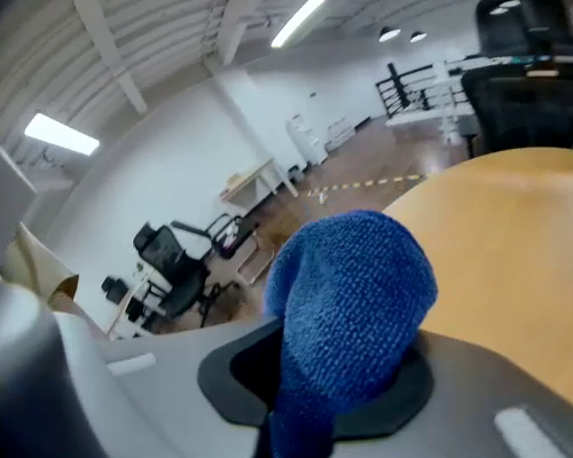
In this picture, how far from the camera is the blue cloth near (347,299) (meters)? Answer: The depth of the blue cloth near (347,299) is 0.06 metres.
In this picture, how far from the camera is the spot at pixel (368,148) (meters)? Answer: The depth of the spot at pixel (368,148) is 2.76 metres.
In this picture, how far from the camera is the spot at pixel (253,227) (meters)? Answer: The depth of the spot at pixel (253,227) is 1.76 metres.
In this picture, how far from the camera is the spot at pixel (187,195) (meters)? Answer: The depth of the spot at pixel (187,195) is 3.04 metres.
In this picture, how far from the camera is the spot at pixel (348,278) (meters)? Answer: The depth of the spot at pixel (348,278) is 0.06 metres.
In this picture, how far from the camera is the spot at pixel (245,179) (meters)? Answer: The depth of the spot at pixel (245,179) is 2.57 metres.
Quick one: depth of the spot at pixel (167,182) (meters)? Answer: From where the picture was taken, the spot at pixel (167,182) is about 2.87 metres away.
